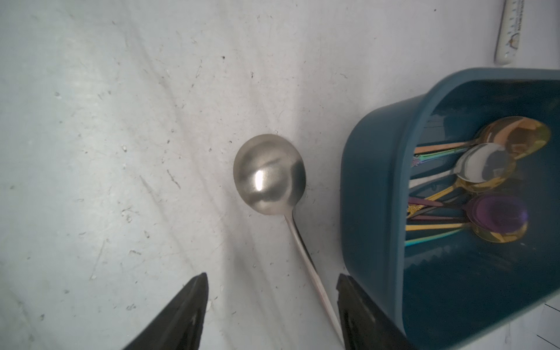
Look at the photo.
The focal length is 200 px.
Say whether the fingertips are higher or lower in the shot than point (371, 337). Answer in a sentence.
In the shot, the fingertips appear higher than point (371, 337).
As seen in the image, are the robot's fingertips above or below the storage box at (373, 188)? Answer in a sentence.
In the image, the robot's fingertips are below the storage box at (373, 188).
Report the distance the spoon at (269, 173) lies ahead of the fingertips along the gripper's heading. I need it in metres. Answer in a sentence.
Looking down the gripper's axis, the fingertips are behind the spoon at (269, 173) by 0.065 m.
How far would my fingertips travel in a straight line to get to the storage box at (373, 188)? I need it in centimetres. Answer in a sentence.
The storage box at (373, 188) sits 8.0 cm from the gripper's fingertips.
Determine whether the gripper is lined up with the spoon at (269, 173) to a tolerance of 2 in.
yes
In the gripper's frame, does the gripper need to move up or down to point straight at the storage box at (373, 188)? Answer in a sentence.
In the gripper's frame, pointing straight at the storage box at (373, 188) requires the gripper to move up.
